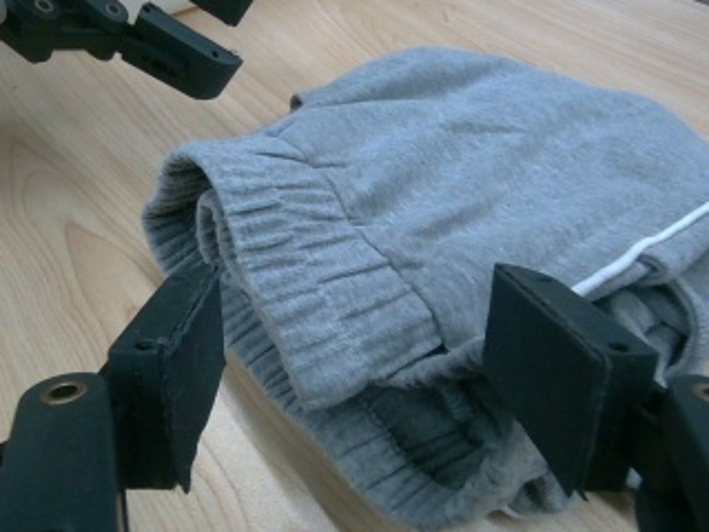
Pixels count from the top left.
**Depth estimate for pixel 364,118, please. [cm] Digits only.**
18.7

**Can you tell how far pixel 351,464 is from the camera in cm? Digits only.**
12.6

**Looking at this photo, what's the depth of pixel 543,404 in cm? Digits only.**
8.3

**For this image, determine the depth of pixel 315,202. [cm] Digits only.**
15.3

